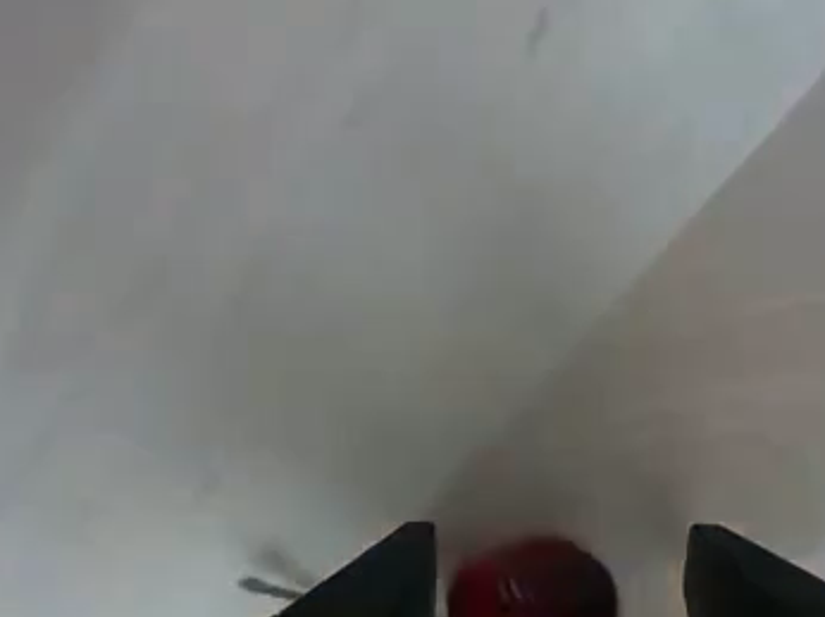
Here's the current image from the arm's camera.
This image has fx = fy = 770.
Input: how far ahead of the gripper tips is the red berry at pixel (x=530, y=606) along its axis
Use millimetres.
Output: 14 mm
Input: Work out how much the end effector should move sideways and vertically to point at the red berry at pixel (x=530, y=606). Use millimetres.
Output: left by 2 mm and down by 17 mm
